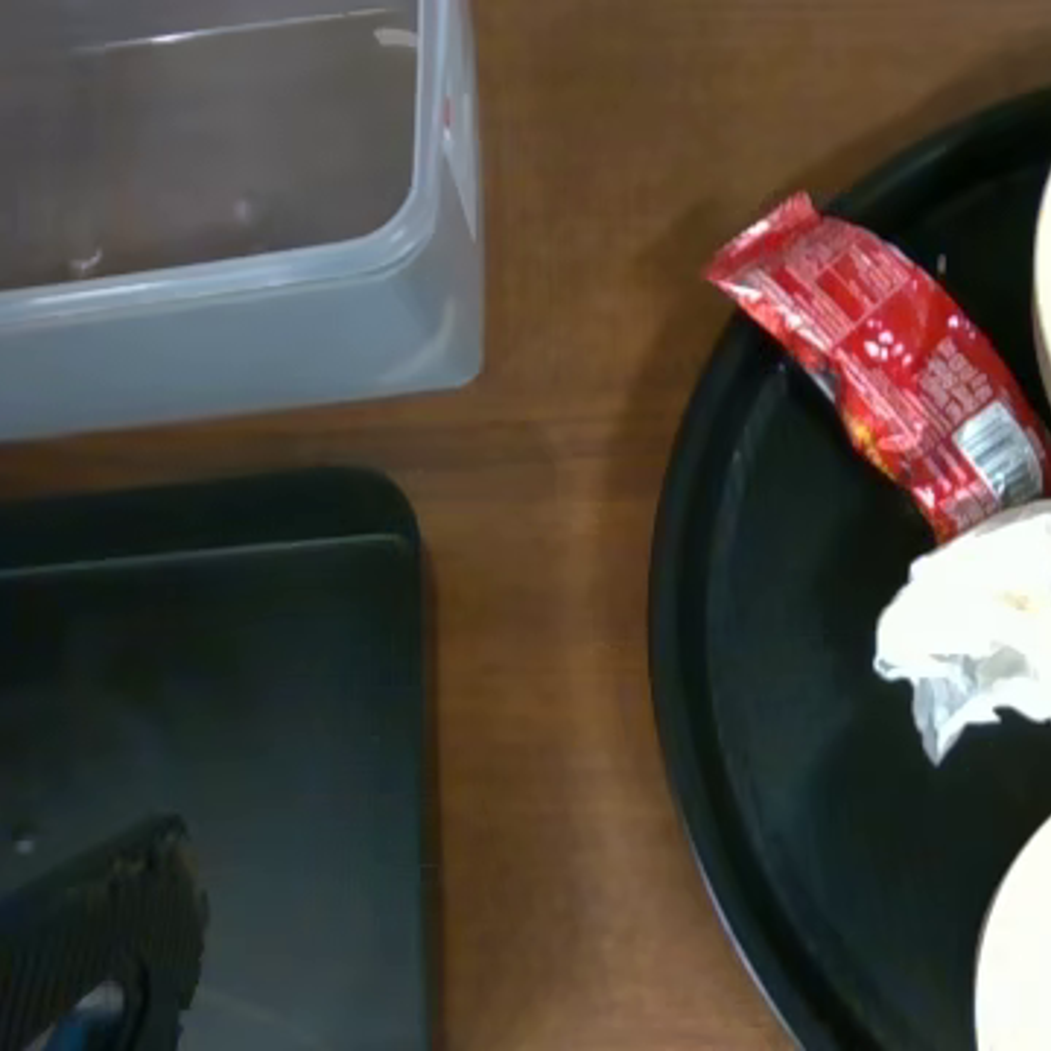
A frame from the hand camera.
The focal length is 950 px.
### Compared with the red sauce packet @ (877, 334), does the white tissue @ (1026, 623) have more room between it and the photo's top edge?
Yes.

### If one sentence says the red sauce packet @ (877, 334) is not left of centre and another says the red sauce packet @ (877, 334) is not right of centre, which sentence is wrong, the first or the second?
The second.

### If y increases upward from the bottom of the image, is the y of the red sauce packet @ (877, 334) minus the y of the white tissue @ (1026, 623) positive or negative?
Positive.

